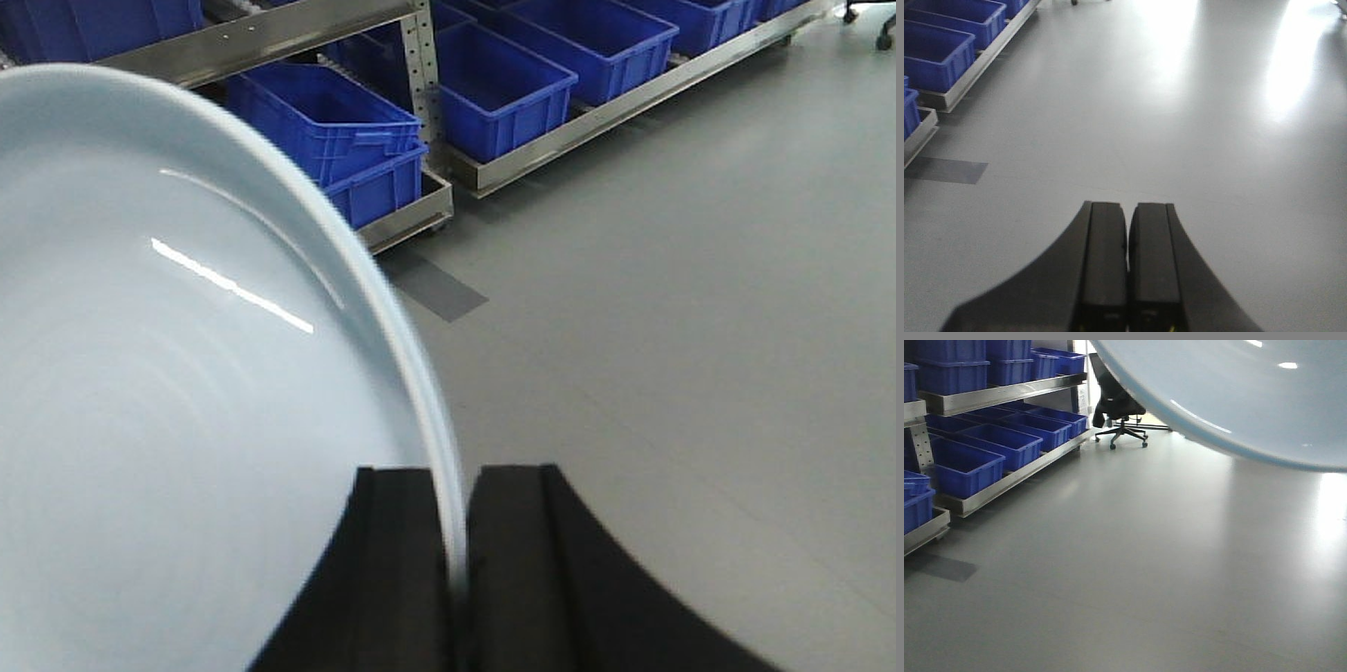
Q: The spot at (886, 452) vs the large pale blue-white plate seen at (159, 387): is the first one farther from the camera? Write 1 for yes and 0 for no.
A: 1
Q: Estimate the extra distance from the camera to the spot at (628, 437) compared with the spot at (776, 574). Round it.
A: about 0.3 metres
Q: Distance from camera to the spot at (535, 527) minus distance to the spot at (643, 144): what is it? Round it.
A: about -2.3 metres
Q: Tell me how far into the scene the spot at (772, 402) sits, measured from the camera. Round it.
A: about 1.5 metres
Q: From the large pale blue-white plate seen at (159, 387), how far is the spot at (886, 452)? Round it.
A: about 1.5 metres
